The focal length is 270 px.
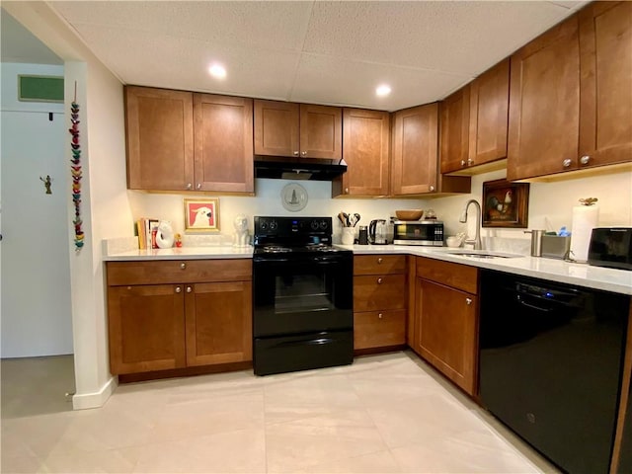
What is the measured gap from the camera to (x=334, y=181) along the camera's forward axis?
2.74 meters

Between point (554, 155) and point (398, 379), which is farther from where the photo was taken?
point (398, 379)

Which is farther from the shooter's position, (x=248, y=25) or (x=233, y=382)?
(x=233, y=382)

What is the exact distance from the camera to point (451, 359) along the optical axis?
1.84 m

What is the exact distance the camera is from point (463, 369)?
1.74 metres

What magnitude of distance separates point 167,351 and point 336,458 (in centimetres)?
133

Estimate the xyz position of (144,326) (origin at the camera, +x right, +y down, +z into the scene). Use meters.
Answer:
(-1.19, 0.62, 1.89)

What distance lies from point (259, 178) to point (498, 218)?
2101 mm

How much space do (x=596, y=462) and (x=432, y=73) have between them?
226 centimetres

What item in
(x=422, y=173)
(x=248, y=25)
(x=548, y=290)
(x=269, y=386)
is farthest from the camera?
(x=422, y=173)

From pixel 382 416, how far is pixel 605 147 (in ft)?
5.93

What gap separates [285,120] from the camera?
2.39m

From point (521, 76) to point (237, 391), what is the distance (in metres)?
2.74

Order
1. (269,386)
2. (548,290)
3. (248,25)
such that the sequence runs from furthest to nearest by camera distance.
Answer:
(269,386) → (248,25) → (548,290)

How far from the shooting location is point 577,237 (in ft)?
5.17

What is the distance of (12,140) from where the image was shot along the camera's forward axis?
7.04ft

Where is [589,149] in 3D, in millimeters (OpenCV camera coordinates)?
(1362, -436, 1360)

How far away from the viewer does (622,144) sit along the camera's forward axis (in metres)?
1.23

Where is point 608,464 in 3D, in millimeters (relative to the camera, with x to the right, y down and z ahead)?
(1105, 859, 1029)

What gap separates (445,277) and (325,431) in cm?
122

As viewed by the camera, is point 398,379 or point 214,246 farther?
point 214,246

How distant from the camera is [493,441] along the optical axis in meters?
1.42

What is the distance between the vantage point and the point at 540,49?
5.17 feet
